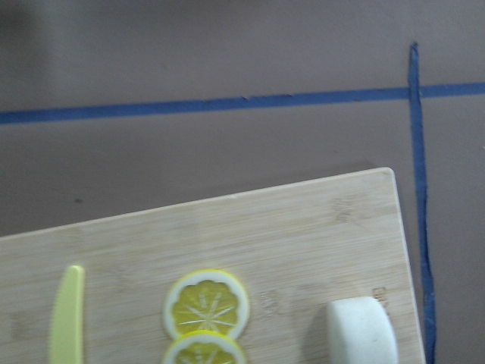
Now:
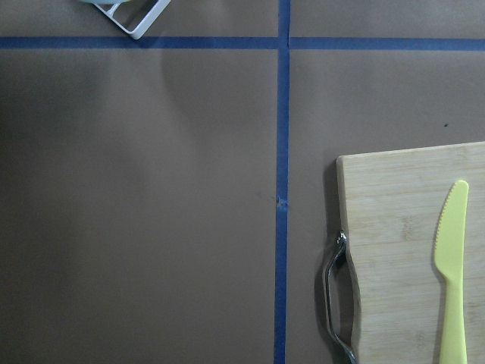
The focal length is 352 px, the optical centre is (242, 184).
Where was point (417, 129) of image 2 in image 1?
[38, 209]
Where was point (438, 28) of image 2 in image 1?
[54, 97]
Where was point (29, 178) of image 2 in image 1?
out of view
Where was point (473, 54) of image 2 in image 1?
[96, 122]
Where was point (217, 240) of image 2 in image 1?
out of view
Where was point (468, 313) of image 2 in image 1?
out of view
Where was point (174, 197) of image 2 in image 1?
out of view
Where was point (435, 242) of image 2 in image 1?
[52, 339]
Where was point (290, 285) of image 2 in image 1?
out of view
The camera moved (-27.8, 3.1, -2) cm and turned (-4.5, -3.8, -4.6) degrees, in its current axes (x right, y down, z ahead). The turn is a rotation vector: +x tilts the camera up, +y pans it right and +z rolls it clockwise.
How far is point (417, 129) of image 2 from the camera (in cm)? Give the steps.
In image 1: (38, 209)
Lens distortion: small
Without the rotation = (38, 209) rotated by (4.5, 3.8, 4.6) degrees = (68, 166)
Disparity in x = 68 − 417 = -349 px
Pixels from centre = 68 − 242 = -174 px
Depth = (focal length × move right − pixels from centre × move ahead) / disparity = (352 × (-27.8) − (-174) × (-2)) / (-349) = (-9785.6 − 348) / (-349) = -10133.6 / (-349) = 29.0 cm
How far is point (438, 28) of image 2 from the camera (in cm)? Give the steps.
In image 1: (54, 97)
Lens distortion: small
Without the rotation = (54, 97) rotated by (4.5, 3.8, 4.6) degrees = (87, 56)
Disparity in x = 87 − 438 = -351 px
Pixels from centre = 87 − 242 = -155 px
Depth = (focal length × move right − pixels from centre × move ahead) / disparity = (352 × (-27.8) − (-155) × (-2)) / (-351) = (-9785.6 − 310) / (-351) = -10095.6 / (-351) = 28.8 cm
